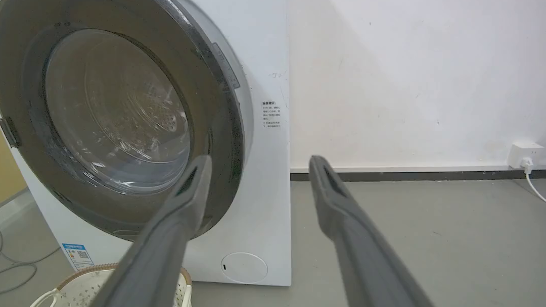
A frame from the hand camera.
For this image, determine the depth of the spot at pixel (508, 51). (in centimetres)
81.9

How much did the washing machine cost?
I can't tell the washing machine's price from the photo.

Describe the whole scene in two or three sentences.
A white front-loading washing machine with a large round dark-rimmed door stands on the left, with a woven basket partly visible below it. To the right are a plain white wall, a grey floor and a white socket with a cable plugged in. Two grey gripper fingers reach in from the bottom of the view.

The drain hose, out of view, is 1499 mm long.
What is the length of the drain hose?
1499 mm

the spot at pixel (89, 215) or the white wall socket at (526, 152) nearer to camera
spot at pixel (89, 215)

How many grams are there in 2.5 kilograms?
There are 2500 grams in 2.5 kilograms.

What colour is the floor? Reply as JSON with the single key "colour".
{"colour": "grey"}

